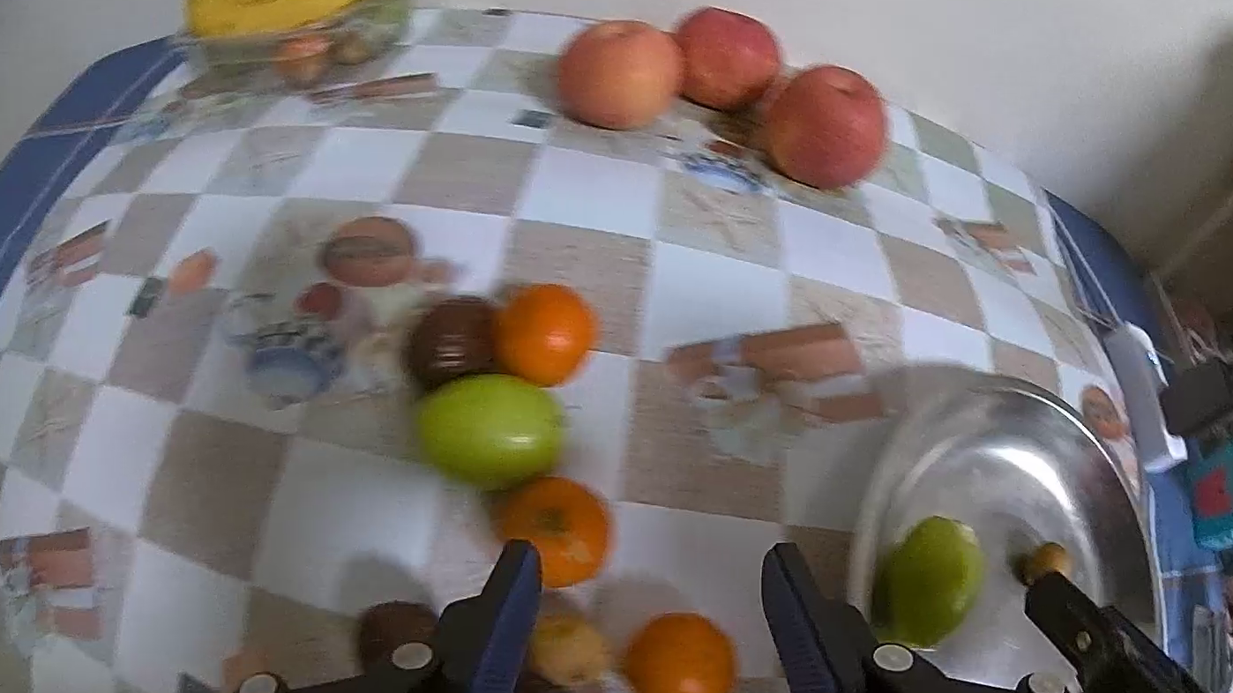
Q1. Report the depth value at the green apple at (492, 431).
A1. 0.165 m

Q2. Report the depth value at the steel bowl.
A2. 0.237 m

Q3. How far apart, point to point, are the green apple at (492, 431) and the steel bowl at (997, 456)?
A3. 0.241 m

Q4. Can you estimate how wide the green apple at (492, 431) actually is?
A4. 0.048 m

